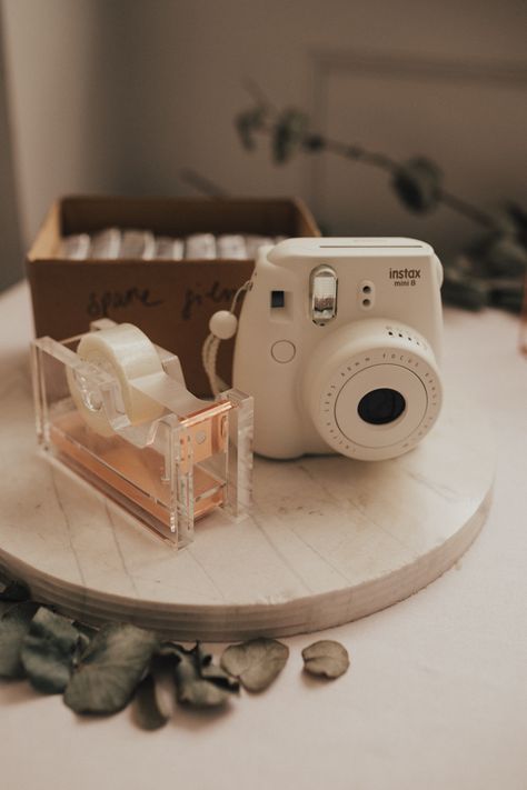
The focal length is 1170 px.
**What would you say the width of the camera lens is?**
roughly 25mm

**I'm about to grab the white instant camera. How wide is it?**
113mm or so.

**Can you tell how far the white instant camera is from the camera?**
It's 595mm away.

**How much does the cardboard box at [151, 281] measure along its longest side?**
Around 173mm, longest side.

